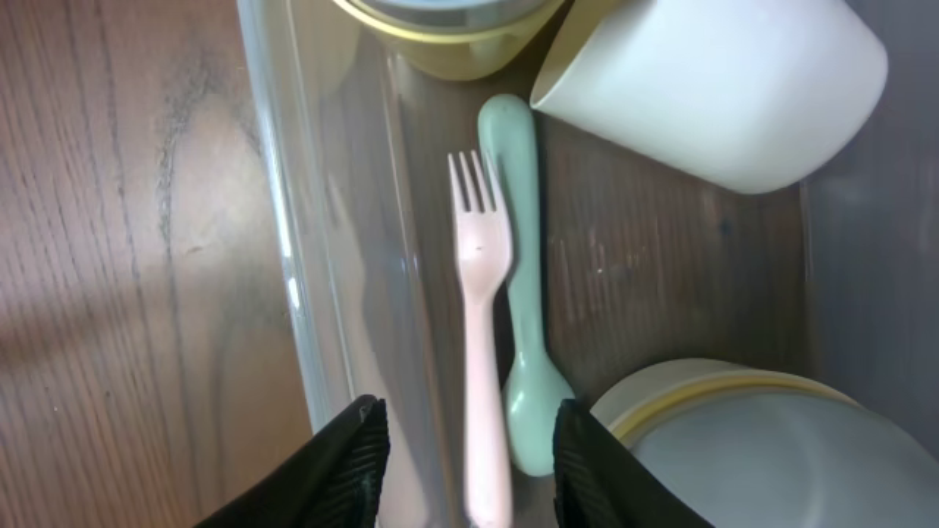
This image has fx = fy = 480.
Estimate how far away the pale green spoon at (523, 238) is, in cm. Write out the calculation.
Actual size ~ 15.5 cm
Edges: (510, 96), (545, 474)
Size in pixels = sqrt((545 - 510)**2 + (474 - 96)**2) = 380 px
Depth = focal length * actual size / size in pixels = 480 * 15.5 / 380 = 19.6 cm
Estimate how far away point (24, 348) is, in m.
0.21
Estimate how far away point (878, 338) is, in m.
0.20
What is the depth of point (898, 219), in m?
0.20
